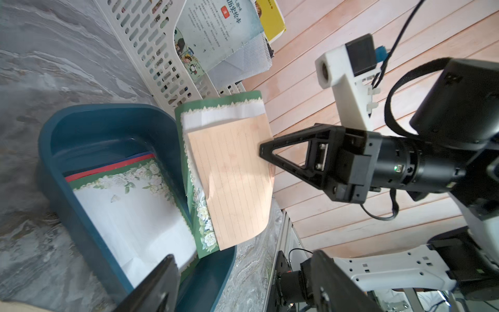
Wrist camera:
If you measured the tan stationery paper at (236,177) with a tape, what would you get along its longest side?
A. 8.2 cm
B. 20.4 cm
C. 12.9 cm
D. 5.2 cm
C.
Not the length, the width: how wide is the tan stationery paper at (236,177)?
A. 13.5 cm
B. 22.4 cm
C. 8.1 cm
C.
What is the distance between the camera and the tan stationery paper at (236,177)?
A. 19.6 cm
B. 9.2 cm
C. 13.4 cm
A.
